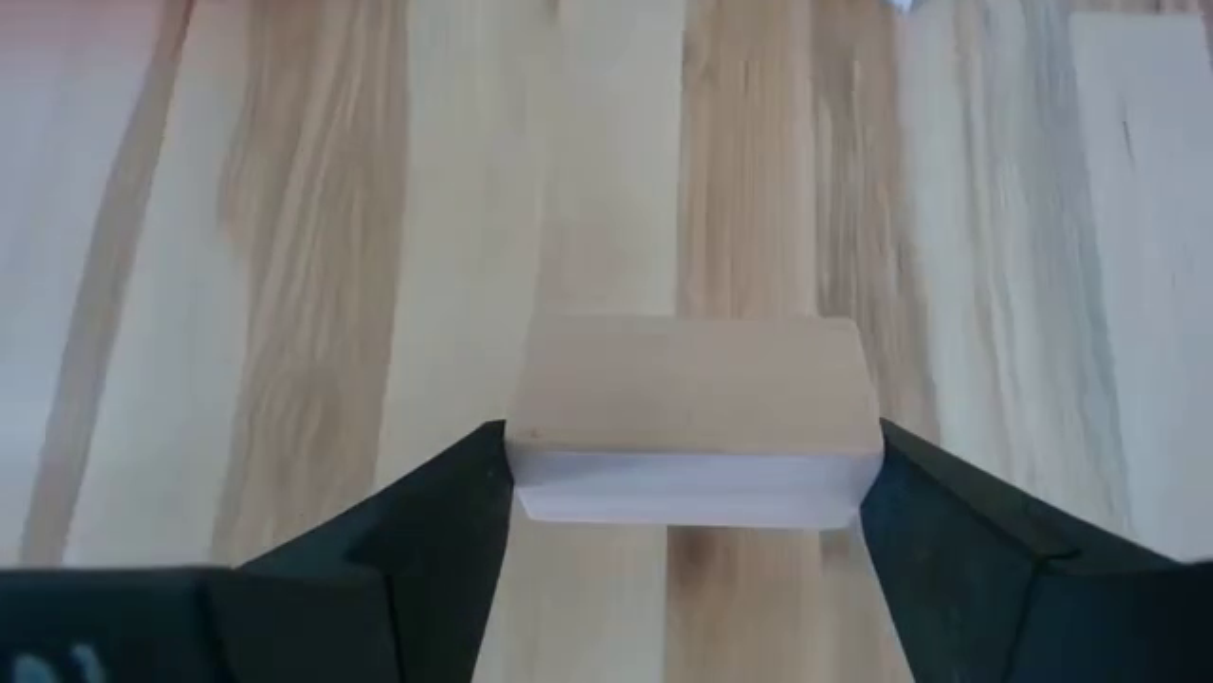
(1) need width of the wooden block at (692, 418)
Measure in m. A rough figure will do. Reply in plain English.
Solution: The real-world width of the wooden block at (692, 418) is close to 0.04 m.
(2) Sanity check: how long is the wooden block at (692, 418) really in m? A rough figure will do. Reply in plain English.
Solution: At full length, the wooden block at (692, 418) measures close to 0.06 m.
